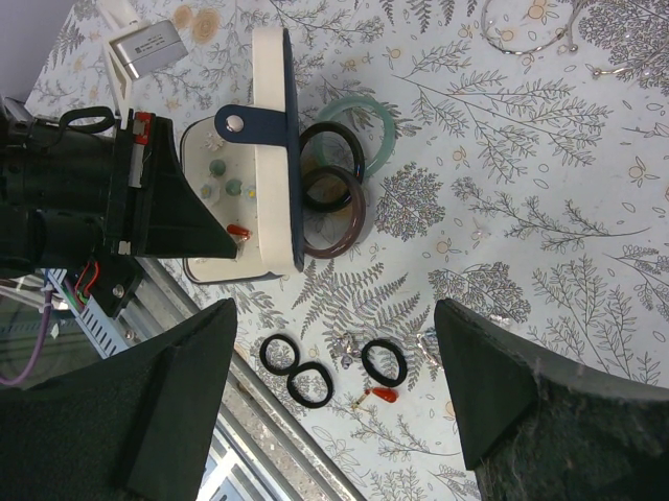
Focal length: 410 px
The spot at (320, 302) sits 36 centimeters from the camera.
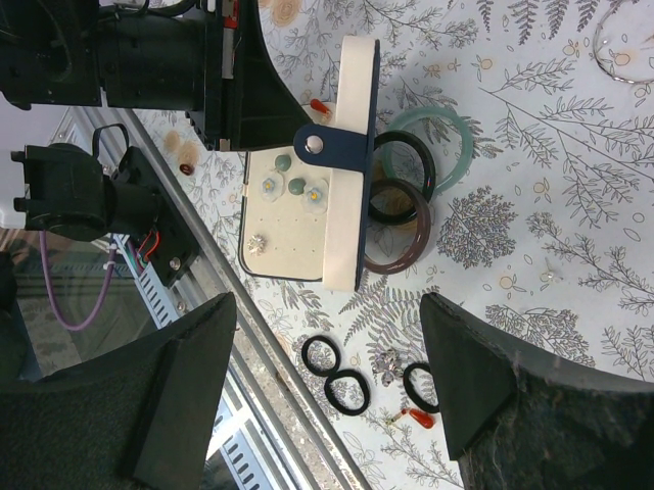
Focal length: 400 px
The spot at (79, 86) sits 22 centimeters from the camera.
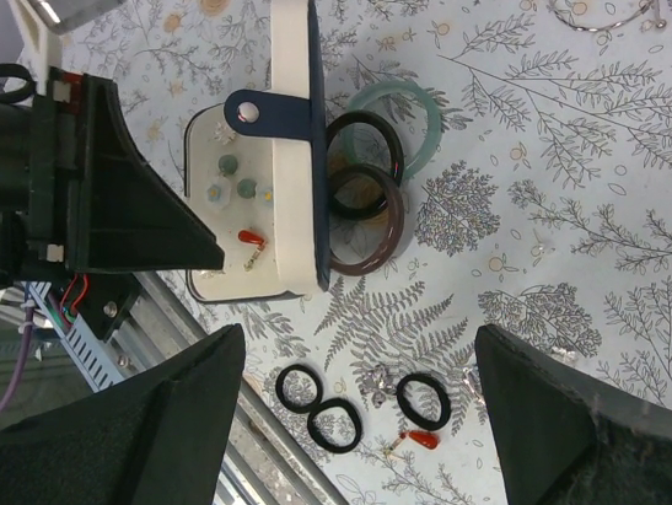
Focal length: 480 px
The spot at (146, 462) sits 8 centimeters from the camera.
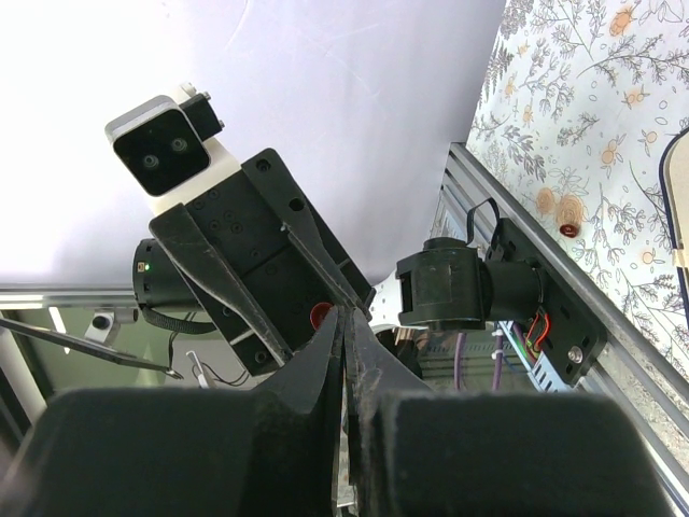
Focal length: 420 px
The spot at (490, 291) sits 41 centimeters from the camera.
